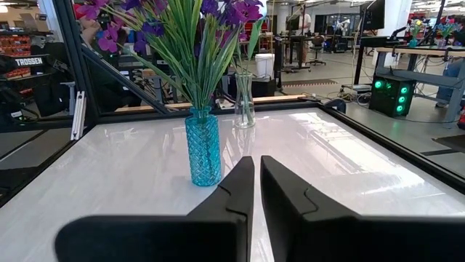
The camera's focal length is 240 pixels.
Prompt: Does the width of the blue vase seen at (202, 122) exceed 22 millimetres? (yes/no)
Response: Yes.

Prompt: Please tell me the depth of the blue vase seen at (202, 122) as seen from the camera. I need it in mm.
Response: 376

